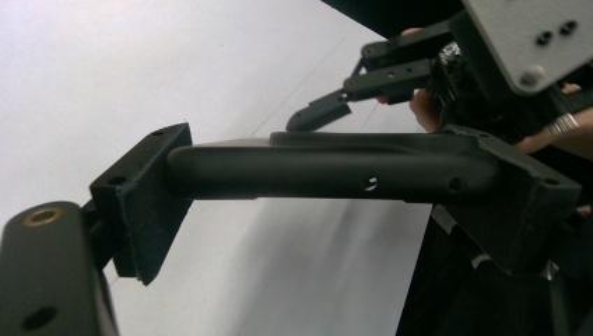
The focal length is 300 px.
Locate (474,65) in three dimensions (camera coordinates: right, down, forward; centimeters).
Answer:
(9.2, -5.3, 15.5)

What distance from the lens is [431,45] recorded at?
6.87 inches

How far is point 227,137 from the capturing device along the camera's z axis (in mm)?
303

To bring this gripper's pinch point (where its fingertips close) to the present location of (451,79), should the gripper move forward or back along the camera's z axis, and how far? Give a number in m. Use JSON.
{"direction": "forward", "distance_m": 0.056}

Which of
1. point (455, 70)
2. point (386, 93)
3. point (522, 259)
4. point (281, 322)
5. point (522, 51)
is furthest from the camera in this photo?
point (281, 322)

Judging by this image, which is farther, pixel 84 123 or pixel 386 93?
pixel 84 123

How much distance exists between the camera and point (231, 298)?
0.743ft

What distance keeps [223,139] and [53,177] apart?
0.139 metres

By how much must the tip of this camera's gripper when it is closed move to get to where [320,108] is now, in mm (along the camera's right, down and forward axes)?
(10, -32, 77)

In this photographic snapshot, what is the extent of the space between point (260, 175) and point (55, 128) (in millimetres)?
268

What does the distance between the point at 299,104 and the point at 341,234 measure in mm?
160

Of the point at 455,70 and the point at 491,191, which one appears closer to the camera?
the point at 491,191

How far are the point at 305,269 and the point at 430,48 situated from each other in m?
0.187

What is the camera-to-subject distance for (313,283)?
25.1 cm

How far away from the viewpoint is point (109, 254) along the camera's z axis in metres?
0.073

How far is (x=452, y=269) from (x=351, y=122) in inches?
7.46

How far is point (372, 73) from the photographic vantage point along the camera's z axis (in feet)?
0.590

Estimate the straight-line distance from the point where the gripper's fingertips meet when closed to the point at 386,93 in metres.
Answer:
0.103

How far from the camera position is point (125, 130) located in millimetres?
275

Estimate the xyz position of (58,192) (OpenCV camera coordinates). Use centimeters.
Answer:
(-18.3, 1.9, 23.1)

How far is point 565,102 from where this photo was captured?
14.4 centimetres

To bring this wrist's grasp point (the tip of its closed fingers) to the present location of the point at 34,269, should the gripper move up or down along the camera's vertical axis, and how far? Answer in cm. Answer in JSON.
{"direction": "down", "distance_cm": 2.3}

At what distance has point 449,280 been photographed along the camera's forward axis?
0.288m

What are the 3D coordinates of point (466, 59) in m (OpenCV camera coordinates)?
(0.090, -0.057, 0.159)

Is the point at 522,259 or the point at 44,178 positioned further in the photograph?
the point at 44,178

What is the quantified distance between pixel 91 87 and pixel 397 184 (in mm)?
317

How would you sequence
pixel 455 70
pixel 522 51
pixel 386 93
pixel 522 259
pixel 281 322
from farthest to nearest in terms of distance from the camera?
pixel 281 322 → pixel 386 93 → pixel 455 70 → pixel 522 51 → pixel 522 259
